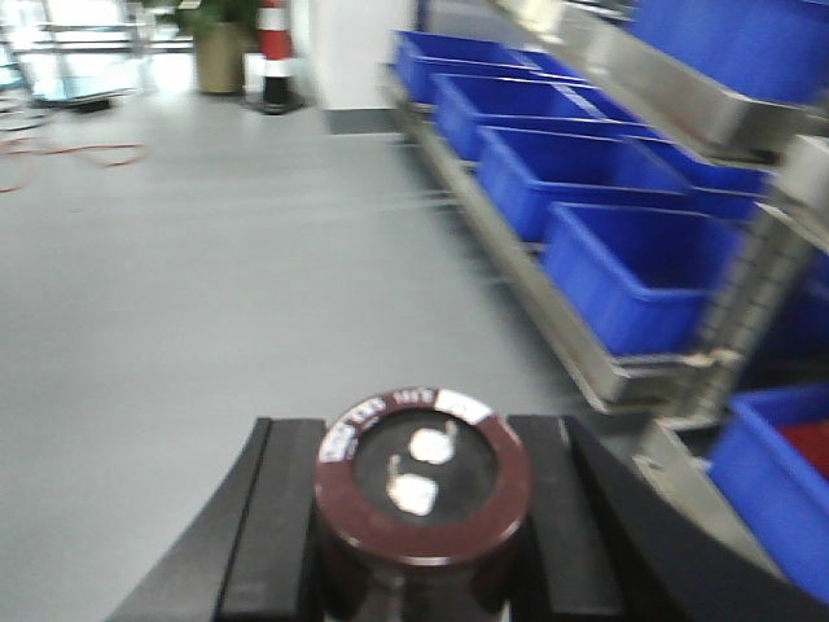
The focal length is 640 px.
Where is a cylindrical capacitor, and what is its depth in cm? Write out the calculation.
Position in the image: (421, 489)
Edges: (317, 504), (527, 504)
Size in the image = 527 − 317 = 210 px
True size ≈ 2.8 cm
Depth = focal length × true size / size in the image = 640 × 2.8 / 210 = 8.5 cm
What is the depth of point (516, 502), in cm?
8.4
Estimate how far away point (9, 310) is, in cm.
139.4
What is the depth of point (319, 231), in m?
1.96
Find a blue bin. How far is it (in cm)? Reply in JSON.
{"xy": [649, 258], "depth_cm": 179.1}
